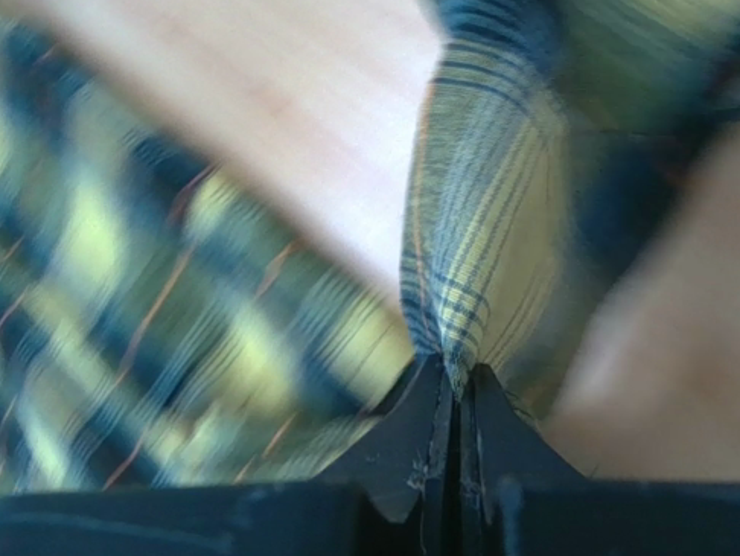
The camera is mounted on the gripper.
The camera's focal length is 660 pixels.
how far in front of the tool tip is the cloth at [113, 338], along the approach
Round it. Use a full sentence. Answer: Measured along the approach axis, the fingertips are short of the cloth at [113, 338] by 12 cm.
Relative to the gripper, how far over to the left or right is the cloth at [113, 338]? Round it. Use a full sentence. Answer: To line the gripper up with the cloth at [113, 338], it needs to move 19 cm to the left.
